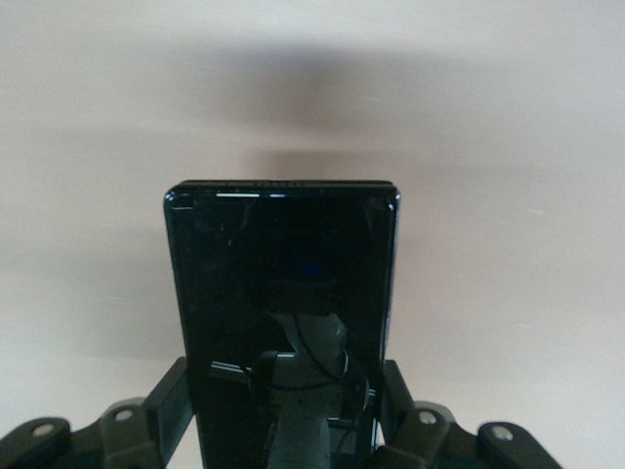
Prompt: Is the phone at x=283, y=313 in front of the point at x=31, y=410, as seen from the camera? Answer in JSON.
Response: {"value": true}

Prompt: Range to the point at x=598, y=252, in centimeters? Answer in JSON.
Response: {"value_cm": 22.9}

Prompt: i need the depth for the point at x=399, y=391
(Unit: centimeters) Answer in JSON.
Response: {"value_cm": 12.5}

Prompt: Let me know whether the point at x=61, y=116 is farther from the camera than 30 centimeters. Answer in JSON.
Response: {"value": false}

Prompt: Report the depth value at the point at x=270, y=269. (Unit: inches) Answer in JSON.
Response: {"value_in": 4.6}

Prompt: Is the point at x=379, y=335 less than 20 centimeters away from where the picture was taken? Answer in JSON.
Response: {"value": true}

